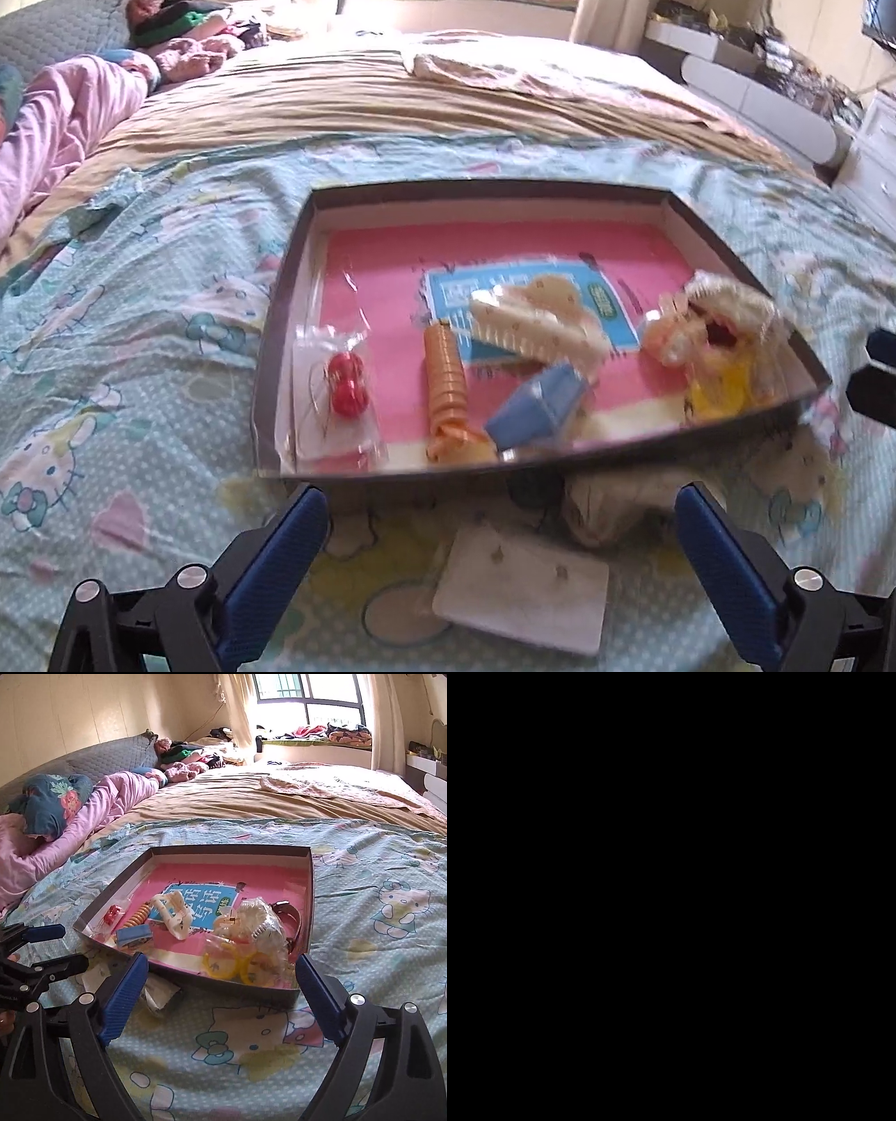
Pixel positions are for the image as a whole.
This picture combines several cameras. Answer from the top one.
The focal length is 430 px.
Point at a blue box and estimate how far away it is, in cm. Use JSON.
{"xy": [538, 408], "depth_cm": 16.2}
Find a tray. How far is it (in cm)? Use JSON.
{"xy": [276, 317], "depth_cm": 19.1}
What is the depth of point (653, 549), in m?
0.167
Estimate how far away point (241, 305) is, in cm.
23.0
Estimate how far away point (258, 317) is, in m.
0.226
